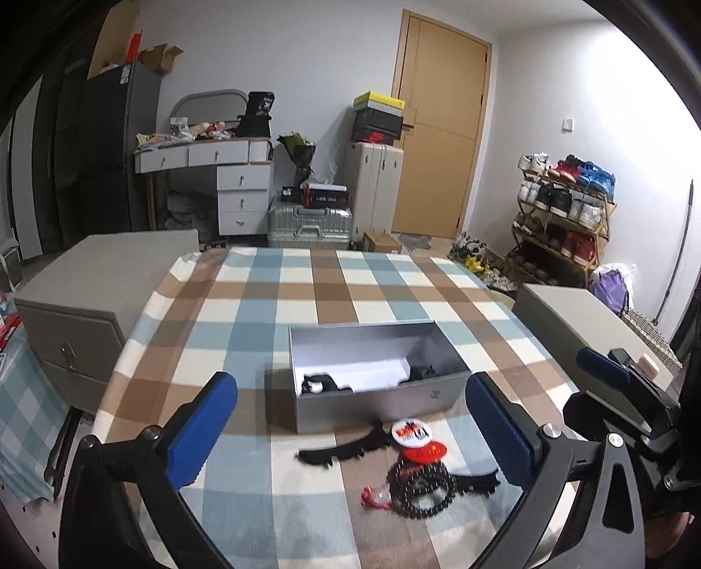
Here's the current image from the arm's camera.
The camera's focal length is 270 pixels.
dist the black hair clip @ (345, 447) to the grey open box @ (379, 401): 5 centimetres
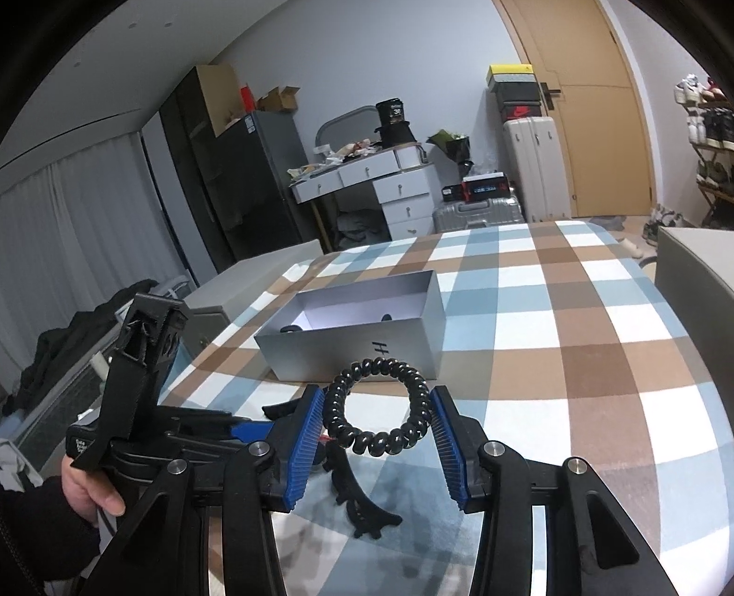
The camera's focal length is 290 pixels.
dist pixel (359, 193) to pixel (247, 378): 210 centimetres
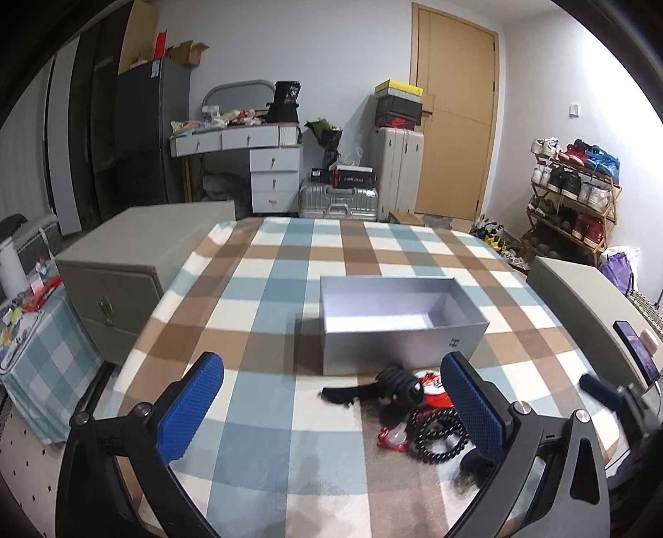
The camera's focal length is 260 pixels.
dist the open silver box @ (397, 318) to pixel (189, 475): 31 centimetres
